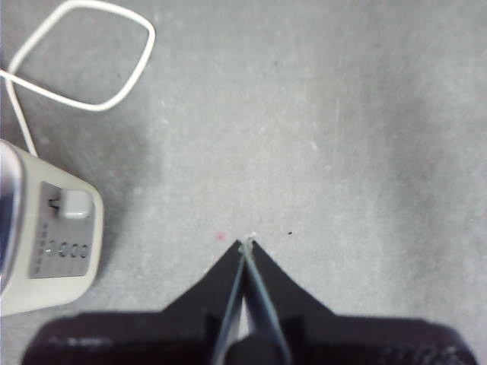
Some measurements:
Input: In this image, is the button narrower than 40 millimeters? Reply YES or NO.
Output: YES.
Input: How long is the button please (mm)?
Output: Around 37 millimeters.
